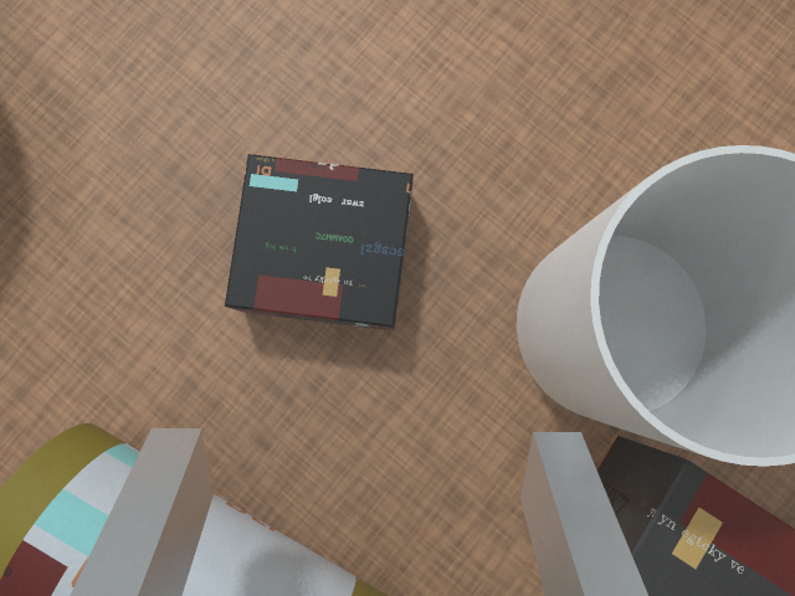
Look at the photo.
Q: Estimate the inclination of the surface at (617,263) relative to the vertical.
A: approx. 90°
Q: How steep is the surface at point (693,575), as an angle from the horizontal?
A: approx. 0°
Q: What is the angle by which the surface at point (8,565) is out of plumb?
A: approx. 84°
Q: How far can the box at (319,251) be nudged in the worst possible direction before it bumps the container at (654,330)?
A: approx. 5cm
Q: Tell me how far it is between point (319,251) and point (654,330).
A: approx. 13cm
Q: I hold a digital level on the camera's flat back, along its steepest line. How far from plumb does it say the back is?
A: approx. 84°
